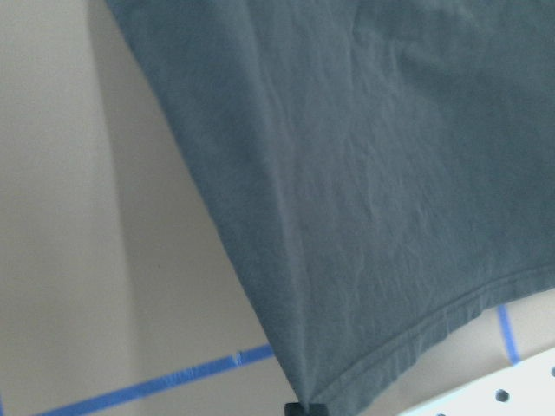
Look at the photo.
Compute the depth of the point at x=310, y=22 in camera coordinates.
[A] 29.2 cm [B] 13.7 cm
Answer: [A]
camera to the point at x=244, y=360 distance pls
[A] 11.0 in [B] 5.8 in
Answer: [A]
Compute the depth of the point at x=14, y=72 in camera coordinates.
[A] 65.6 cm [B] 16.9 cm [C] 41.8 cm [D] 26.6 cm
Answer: [D]
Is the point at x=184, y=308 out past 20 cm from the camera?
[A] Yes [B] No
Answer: [A]
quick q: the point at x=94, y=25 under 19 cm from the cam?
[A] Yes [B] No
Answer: [B]
